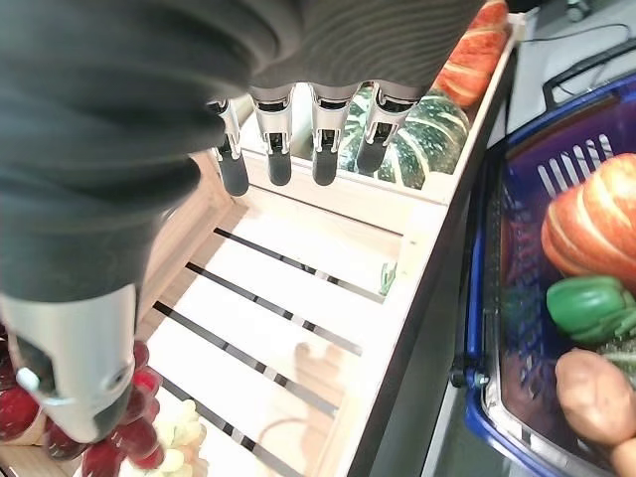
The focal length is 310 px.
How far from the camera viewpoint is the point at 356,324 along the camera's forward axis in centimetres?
42.6

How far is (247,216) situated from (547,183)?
0.474 metres

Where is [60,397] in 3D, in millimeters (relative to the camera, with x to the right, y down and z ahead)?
(-54, 31, 70)

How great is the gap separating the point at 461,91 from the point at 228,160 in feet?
1.473

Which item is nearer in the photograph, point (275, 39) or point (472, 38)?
point (275, 39)

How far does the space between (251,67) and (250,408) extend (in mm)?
403

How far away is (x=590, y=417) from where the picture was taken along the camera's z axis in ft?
1.090

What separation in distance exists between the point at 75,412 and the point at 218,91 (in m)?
0.079

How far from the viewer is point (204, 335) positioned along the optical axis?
1.471 feet

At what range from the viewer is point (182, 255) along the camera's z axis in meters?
0.504

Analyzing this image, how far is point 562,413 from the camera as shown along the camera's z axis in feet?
1.149

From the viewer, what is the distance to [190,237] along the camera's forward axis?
50.7 centimetres

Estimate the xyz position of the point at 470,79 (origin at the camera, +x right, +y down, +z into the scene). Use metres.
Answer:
(0.242, -0.258, 0.462)

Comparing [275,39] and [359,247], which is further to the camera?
[359,247]

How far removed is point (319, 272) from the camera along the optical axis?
47.1cm

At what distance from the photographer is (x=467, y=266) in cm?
37.0

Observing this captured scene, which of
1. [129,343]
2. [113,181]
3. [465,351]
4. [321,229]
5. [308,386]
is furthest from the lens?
[321,229]
